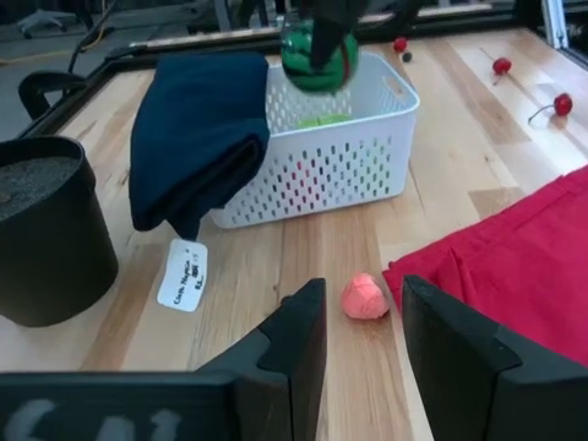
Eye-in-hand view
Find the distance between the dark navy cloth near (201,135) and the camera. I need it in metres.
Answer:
Approximately 0.29 metres.
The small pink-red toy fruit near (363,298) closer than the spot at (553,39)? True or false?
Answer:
true
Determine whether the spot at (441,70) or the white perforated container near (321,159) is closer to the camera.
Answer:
The white perforated container near (321,159) is closer.
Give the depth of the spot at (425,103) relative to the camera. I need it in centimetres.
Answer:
That's 49 centimetres.
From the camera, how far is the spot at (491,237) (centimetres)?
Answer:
29 centimetres.
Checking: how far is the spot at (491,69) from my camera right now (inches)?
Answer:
Around 22 inches.
